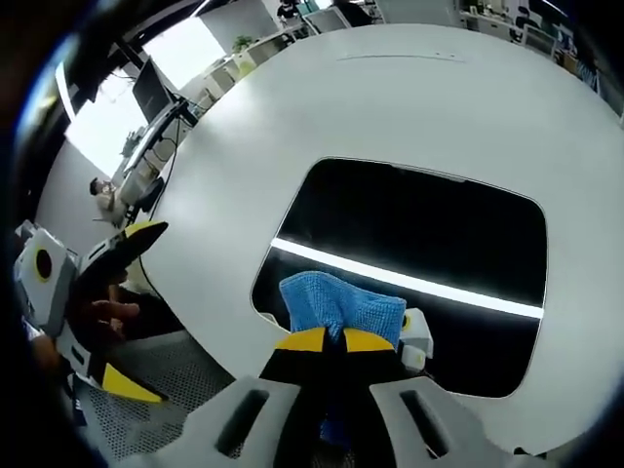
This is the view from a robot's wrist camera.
[request] Which one is deeper in the image, the point at <472, 136> or the point at <199, 215>?
[reply] the point at <199, 215>
[request] Which one is deeper in the image, the point at <202, 342> or the point at <229, 75>?
[reply] the point at <229, 75>
[request] Which one is deeper in the image, the point at <254, 324> or the point at <250, 218>?
[reply] the point at <250, 218>
[request] What's the depth of the point at <387, 77> in this frame? No need to be exact. Don't use digits.
[reply] ten inches
[request] From the point at <387, 77>, how far is the point at <250, 218>? No need to be exact. Don't use digits.
[reply] thirteen inches
[request] What distance is there between the point at <202, 342> and the point at <229, 75>? No need to be exact. Don't use digits.
[reply] one hundred eighty-eight inches
[request] Give me the direct distance from the point at <254, 324> to the point at <472, 136>. No need to be exact. Don't use digits.
[reply] eleven inches
